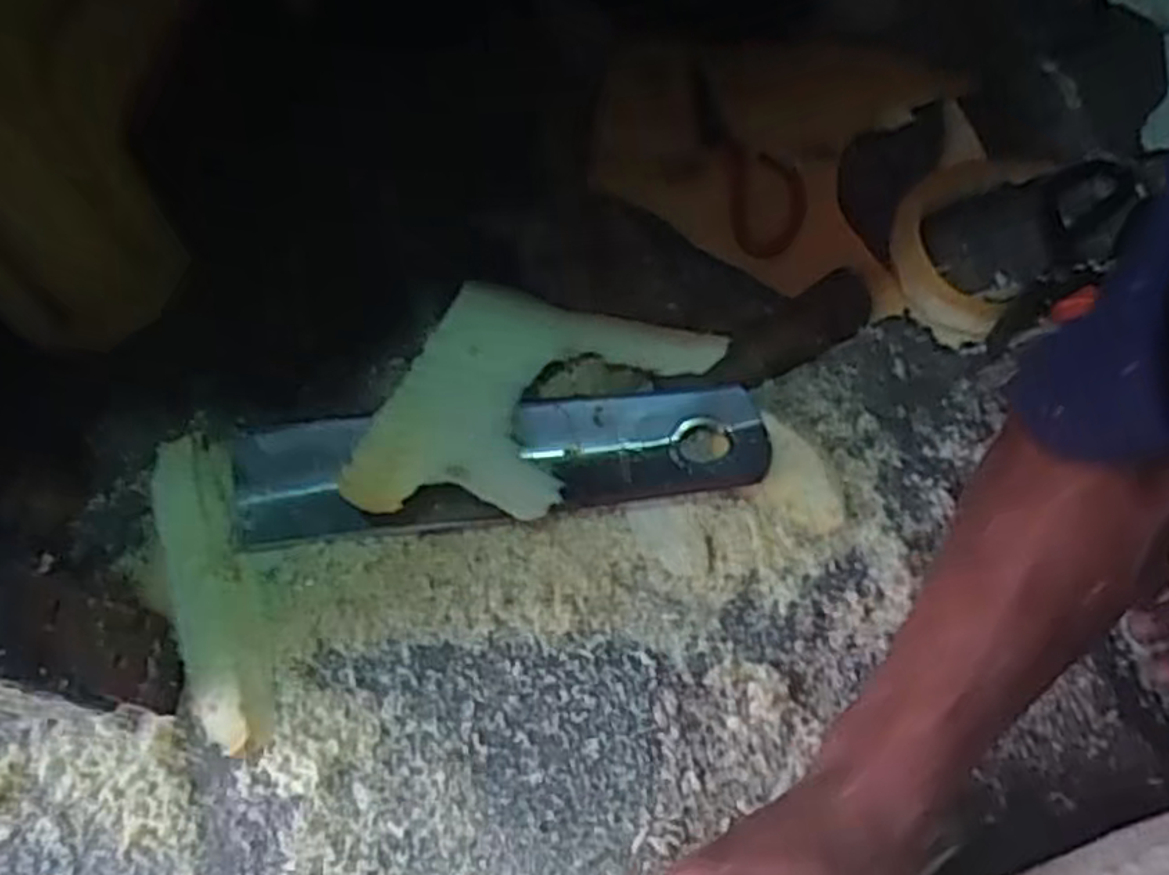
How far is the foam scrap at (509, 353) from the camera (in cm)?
55.8
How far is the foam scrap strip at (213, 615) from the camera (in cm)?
54.4
